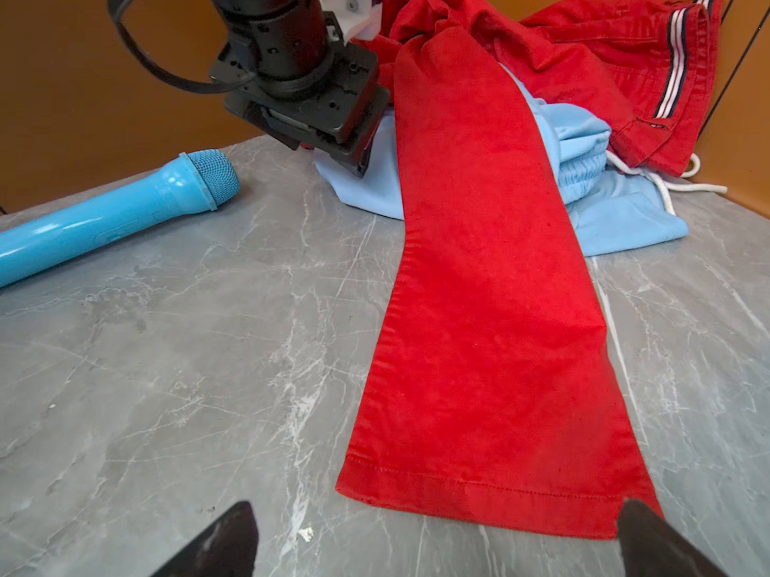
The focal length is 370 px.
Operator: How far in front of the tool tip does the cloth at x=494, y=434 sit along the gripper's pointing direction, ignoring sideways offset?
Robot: 10.8 centimeters.
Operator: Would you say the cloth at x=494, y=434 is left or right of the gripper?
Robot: Right.
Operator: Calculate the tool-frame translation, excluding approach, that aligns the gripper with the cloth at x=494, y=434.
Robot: 3.7 centimeters to the right, 7.9 centimeters down.
